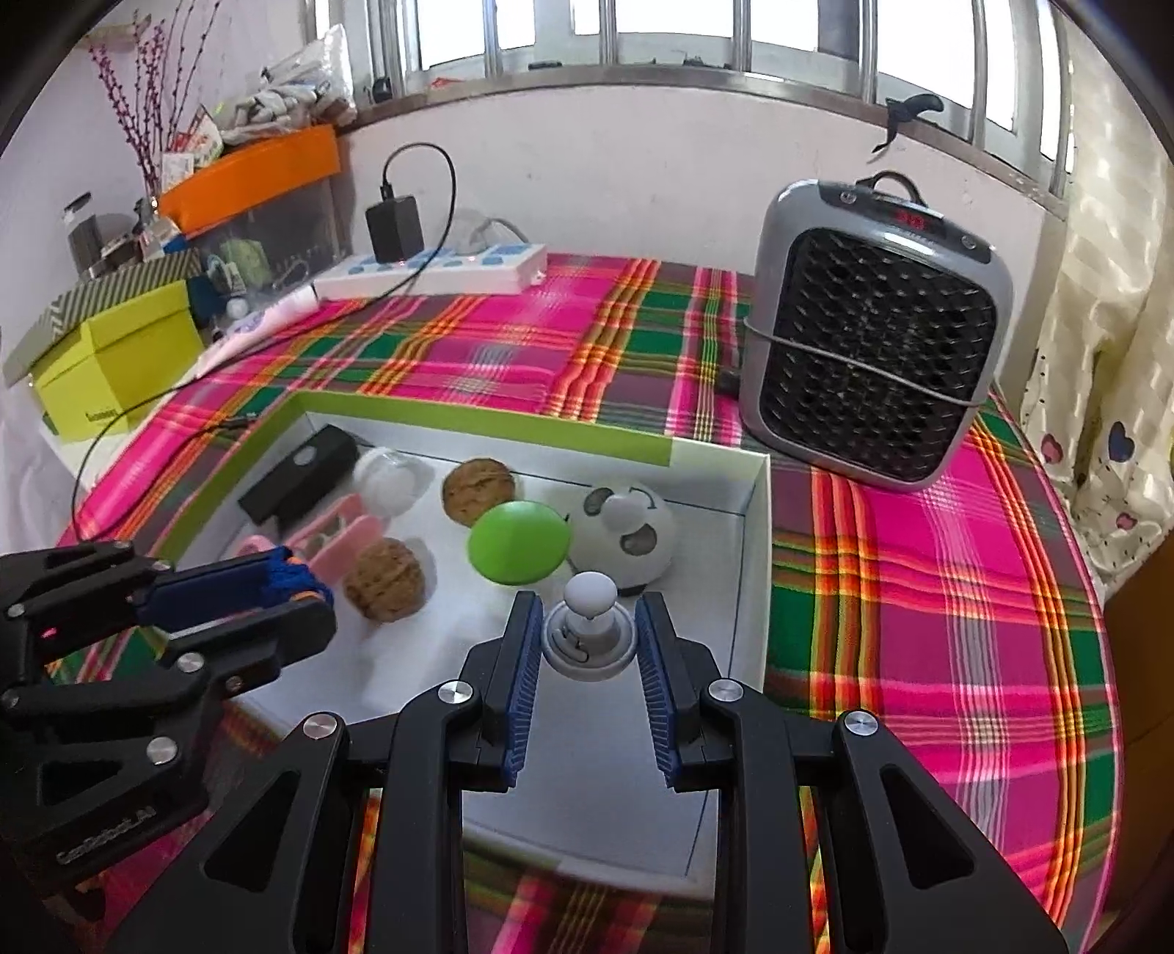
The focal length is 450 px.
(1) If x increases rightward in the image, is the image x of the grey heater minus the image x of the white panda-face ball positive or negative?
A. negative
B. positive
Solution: B
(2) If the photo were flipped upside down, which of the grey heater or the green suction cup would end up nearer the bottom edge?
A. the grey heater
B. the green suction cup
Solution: A
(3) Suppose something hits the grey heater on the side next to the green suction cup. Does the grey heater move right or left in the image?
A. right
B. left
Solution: A
